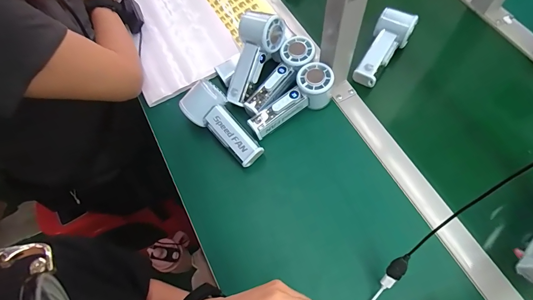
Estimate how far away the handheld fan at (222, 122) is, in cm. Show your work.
Edge pixels: (190, 89), (258, 158)
Physical span ≈ 15.2 cm
Span in pixels = √((258 - 190)² + (158 - 89)²) = 97 px
Focal length ≈ 320 px
Distance = focal length × physical span / span in pixels = 320 × 15.2 / 97 = 50.1 cm
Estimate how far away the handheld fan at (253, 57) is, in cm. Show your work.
Edge pixels: (259, 12), (242, 106)
Physical span ≈ 15.9 cm
Span in pixels = √((259 - 242)² + (106 - 12)²) = 96 px
Distance = focal length × physical span / span in pixels = 320 × 15.9 / 96 = 53.0 cm
